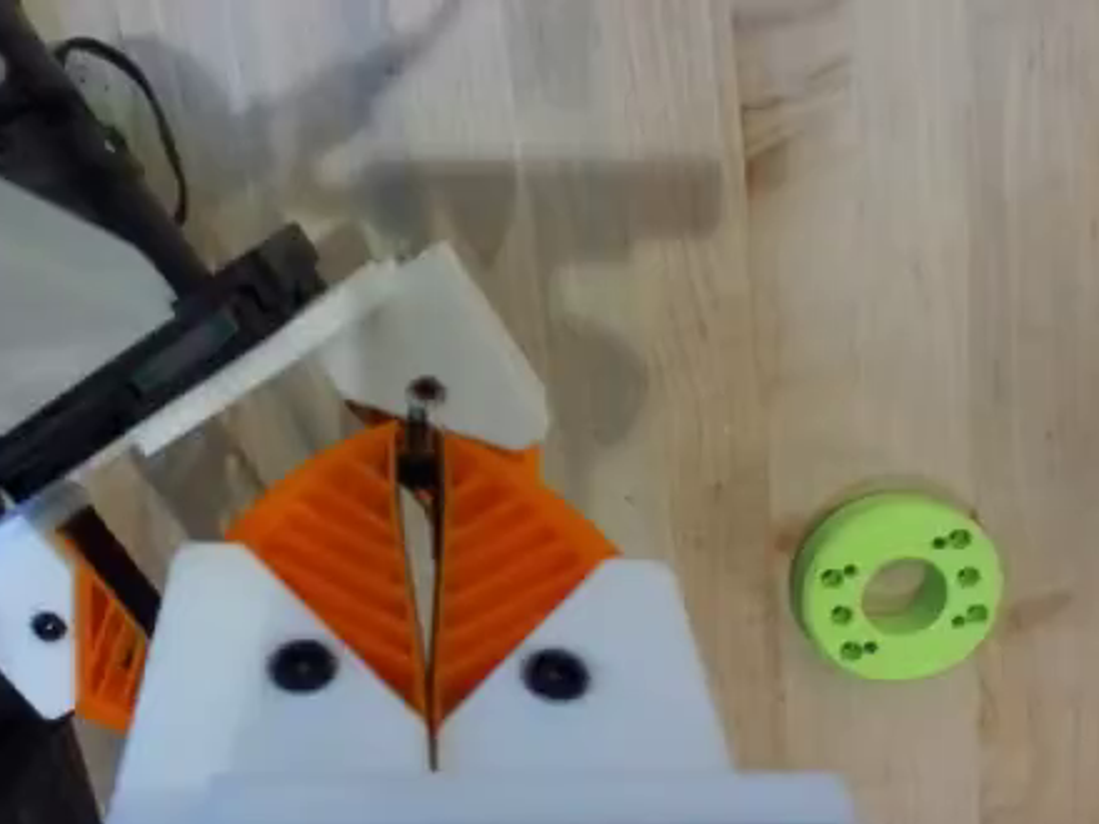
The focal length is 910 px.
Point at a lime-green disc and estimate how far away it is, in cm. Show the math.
Position in the image: (895, 528)
Opposite edges: (793, 585), (1002, 585)
Apparent size = 1002 - 793 = 209 px
Physical size ≈ 9.1 cm
Distance = focal length · physical size / apparent size = 910 · 9.1 / 209 = 39.6 cm
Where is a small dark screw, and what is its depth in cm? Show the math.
Position in the image: (300, 665)
Opposite edges: (268, 666), (335, 666)
Apparent size = 335 - 268 = 67 px
Physical size ≈ 1.0 cm
Distance = focal length · physical size / apparent size = 910 · 1.0 / 67 = 13.6 cm
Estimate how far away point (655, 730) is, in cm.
12.9
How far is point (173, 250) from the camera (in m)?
0.229
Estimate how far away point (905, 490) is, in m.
0.418
